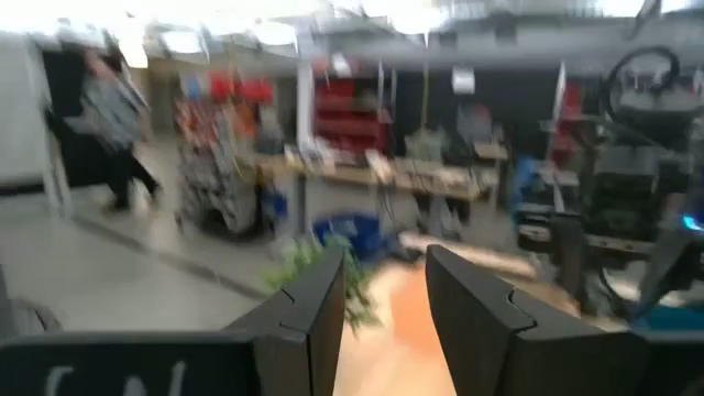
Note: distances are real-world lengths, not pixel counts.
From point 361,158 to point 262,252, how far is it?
1196 millimetres

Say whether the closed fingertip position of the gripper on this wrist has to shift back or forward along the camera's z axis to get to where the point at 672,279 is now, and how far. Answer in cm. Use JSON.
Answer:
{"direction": "forward", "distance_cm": 18.7}

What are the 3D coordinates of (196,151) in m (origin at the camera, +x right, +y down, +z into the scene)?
(-1.475, -0.466, 3.301)

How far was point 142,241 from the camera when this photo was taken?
3.134m

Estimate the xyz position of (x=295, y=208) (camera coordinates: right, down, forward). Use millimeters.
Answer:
(-543, 65, 3255)

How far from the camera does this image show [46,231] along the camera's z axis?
128.56 inches

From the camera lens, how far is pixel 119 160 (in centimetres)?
376.2

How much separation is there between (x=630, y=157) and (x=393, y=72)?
464.4 centimetres

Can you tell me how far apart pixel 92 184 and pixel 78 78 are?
1082 millimetres

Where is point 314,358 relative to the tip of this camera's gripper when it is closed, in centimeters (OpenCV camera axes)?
(-1.7, 0.9, -4.6)

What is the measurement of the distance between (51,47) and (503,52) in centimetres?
480.5

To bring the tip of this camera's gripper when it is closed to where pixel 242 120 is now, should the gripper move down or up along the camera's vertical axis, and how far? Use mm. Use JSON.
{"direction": "up", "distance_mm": 683}

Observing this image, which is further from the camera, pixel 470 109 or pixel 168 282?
pixel 470 109

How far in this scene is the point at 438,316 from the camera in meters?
0.093

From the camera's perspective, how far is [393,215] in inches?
128.39

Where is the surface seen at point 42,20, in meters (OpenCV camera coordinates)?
(-3.027, -1.753, 3.421)

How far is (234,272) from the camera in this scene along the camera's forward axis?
265.1 centimetres

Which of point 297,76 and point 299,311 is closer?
point 299,311

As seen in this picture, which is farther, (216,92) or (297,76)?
(297,76)

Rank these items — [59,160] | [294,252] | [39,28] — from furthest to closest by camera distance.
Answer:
[59,160] → [39,28] → [294,252]

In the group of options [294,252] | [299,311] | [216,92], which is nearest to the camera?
[299,311]

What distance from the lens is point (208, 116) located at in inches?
121.65

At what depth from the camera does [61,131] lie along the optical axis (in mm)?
3624

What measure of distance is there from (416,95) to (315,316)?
188.30 inches

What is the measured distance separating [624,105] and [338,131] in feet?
15.441

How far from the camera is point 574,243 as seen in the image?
0.335m

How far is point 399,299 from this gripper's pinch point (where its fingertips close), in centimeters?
57.6
